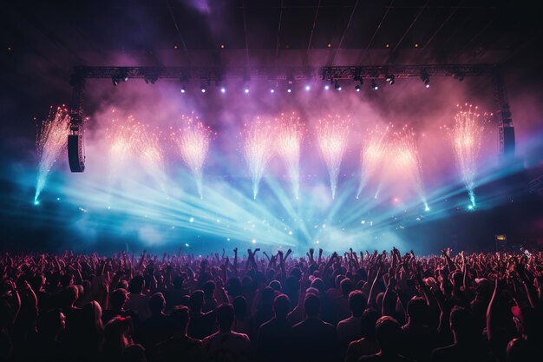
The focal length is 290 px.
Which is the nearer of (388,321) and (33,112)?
(388,321)

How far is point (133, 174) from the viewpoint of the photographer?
19.2 meters

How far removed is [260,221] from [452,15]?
17.8m

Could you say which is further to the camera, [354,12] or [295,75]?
[295,75]

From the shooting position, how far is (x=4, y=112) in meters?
13.2

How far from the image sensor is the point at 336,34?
10555 mm

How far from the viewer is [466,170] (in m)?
17.3

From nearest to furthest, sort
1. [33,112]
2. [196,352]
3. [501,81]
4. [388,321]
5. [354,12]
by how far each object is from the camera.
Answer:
[388,321]
[196,352]
[354,12]
[501,81]
[33,112]

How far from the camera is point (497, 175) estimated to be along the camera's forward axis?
51.2ft

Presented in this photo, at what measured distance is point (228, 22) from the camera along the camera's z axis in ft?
32.6

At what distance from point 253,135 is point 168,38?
9621mm

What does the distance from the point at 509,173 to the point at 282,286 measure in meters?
15.5

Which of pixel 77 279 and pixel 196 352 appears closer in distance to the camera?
pixel 196 352

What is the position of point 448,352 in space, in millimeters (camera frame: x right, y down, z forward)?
(1516, 1475, 2465)

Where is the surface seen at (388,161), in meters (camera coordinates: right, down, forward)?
(9.23, -1.58, 22.70)

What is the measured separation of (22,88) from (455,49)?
19.0 m

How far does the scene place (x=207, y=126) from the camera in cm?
1858

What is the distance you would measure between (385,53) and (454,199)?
11491mm

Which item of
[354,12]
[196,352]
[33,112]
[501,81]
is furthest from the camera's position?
[33,112]

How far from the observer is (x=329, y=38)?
425 inches

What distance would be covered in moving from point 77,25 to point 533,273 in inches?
577

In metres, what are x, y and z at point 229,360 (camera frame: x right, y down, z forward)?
(-0.41, 1.77, 2.83)

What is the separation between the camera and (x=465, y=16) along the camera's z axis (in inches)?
392
